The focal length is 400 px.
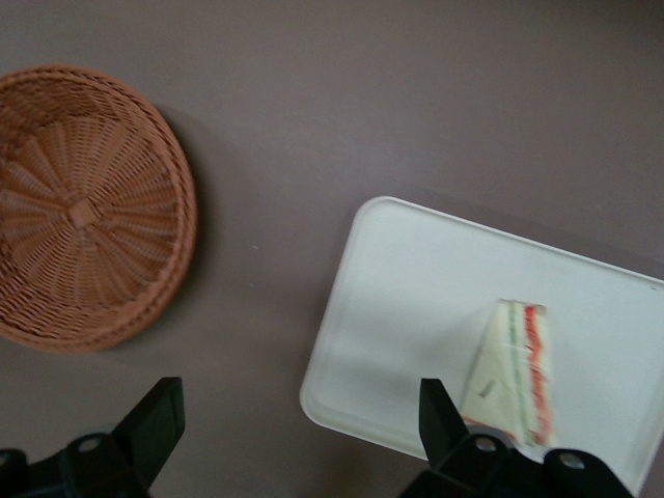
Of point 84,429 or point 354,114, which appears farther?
point 84,429

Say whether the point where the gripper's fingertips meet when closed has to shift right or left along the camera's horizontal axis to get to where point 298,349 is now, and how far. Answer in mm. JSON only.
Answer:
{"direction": "left", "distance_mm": 29}

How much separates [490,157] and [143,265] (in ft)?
1.30

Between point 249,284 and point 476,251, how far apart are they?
0.828ft

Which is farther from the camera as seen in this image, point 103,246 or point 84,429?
point 84,429

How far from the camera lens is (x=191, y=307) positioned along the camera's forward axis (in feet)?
1.51

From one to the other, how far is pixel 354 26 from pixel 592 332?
414 mm

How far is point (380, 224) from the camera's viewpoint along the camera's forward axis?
437mm

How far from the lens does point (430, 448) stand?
0.13m

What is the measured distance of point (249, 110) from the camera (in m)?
0.44

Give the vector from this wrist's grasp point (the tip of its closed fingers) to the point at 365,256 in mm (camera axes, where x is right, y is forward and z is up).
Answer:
(46, 278, 50)

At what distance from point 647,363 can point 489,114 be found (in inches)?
12.34

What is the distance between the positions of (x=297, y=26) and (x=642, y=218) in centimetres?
41.7

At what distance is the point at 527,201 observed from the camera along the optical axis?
425 mm

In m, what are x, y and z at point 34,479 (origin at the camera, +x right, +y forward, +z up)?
(-0.073, 0.098, -0.055)

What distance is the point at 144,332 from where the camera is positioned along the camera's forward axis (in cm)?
46.8

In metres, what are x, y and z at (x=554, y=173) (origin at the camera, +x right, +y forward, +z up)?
(0.231, 0.421, 0.085)

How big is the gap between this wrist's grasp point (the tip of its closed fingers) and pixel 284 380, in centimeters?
31.4

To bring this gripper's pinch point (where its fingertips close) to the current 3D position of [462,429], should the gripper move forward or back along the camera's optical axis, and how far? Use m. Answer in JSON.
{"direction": "back", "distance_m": 0.049}

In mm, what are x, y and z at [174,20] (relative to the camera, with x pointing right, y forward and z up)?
(-176, 439, 257)

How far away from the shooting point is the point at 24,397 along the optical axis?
48.7 cm

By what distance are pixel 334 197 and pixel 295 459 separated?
1.002 feet

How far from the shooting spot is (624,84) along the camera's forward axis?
0.41 metres

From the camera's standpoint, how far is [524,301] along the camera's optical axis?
0.43 meters

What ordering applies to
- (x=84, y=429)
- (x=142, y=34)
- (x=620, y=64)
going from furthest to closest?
(x=84, y=429) > (x=142, y=34) > (x=620, y=64)

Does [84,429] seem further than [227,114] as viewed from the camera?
Yes

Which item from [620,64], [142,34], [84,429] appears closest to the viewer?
[620,64]
